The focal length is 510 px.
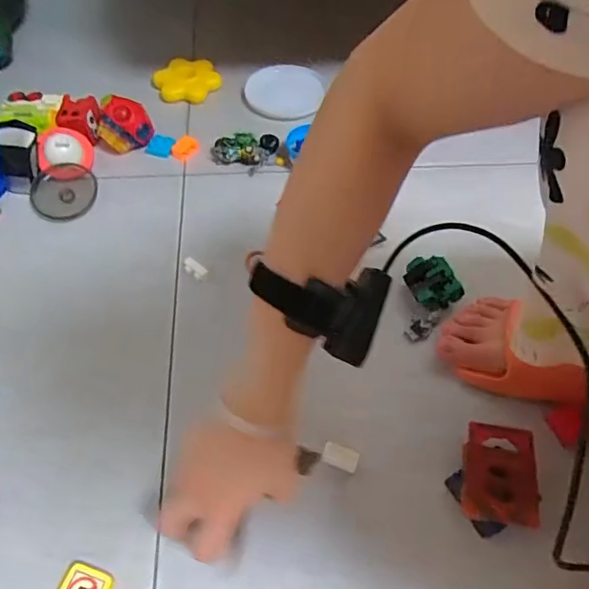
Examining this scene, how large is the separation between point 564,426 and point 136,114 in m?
0.626

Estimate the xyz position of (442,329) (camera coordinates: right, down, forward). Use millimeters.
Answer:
(158, 37, 541)

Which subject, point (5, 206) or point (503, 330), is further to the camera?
point (5, 206)

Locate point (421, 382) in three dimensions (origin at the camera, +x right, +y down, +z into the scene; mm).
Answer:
(130, 90, 522)

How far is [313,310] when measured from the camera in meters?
0.326

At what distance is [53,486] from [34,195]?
362 millimetres

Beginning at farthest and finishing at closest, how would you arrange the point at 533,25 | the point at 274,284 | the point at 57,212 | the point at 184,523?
the point at 57,212
the point at 184,523
the point at 274,284
the point at 533,25

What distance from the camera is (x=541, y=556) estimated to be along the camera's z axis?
42.8 centimetres

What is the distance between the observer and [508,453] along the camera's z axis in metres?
0.448

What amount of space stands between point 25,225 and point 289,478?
459mm

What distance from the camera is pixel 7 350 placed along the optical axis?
53.4 centimetres

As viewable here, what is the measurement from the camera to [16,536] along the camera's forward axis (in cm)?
44.1

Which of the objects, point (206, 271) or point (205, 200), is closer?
point (206, 271)

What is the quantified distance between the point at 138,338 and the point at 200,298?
0.078 metres

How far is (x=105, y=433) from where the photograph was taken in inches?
19.39

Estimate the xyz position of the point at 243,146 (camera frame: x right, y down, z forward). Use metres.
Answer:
(-0.068, -0.199, 0.682)

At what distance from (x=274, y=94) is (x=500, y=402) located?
55.2 centimetres

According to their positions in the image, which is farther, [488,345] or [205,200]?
[205,200]

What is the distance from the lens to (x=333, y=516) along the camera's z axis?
448 mm

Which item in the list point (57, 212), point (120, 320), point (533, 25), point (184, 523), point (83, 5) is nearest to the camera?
point (533, 25)

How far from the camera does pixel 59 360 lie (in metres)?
0.530

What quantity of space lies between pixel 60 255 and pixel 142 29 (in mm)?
695

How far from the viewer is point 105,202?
0.669 meters
